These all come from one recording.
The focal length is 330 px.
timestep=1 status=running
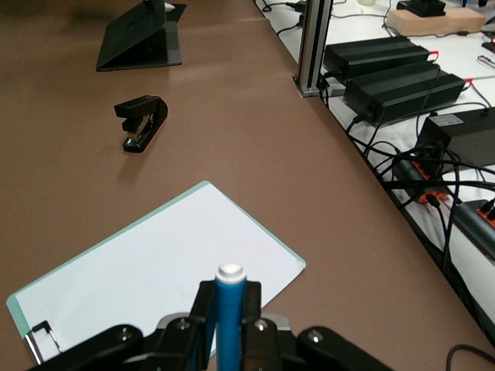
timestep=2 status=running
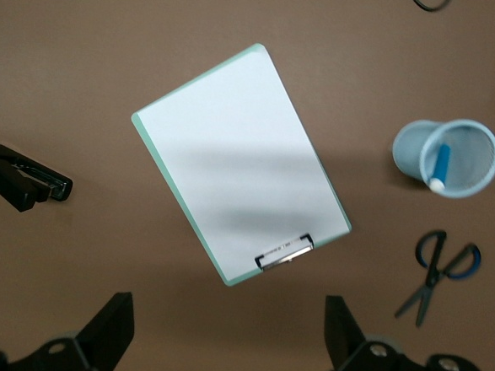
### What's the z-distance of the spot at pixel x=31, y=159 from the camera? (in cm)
The depth is 51.6 cm.

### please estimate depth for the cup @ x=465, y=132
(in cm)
I'd say 39.4 cm.

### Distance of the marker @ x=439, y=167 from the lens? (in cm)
Somewhere near 38.4 cm.

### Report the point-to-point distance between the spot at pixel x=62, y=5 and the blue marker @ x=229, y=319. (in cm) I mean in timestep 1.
My estimate is 142.3 cm.

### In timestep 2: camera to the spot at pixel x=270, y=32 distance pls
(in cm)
Estimated at 45.2 cm.

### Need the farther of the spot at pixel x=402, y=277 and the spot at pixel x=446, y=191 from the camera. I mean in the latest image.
That's the spot at pixel x=402, y=277.

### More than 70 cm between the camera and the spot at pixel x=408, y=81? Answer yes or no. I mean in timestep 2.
no

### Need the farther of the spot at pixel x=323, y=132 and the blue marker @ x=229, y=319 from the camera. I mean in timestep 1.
the spot at pixel x=323, y=132

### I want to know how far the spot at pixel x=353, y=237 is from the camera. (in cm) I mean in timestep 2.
About 50.1 cm from the camera.

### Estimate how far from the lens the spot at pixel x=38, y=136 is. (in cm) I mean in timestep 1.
The depth is 62.5 cm.

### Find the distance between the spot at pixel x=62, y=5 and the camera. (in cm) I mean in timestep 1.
Its depth is about 118.2 cm.

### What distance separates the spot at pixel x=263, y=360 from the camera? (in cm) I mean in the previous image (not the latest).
Maybe 9.3 cm.

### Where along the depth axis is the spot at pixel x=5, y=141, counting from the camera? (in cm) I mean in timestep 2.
It's about 51.5 cm away.

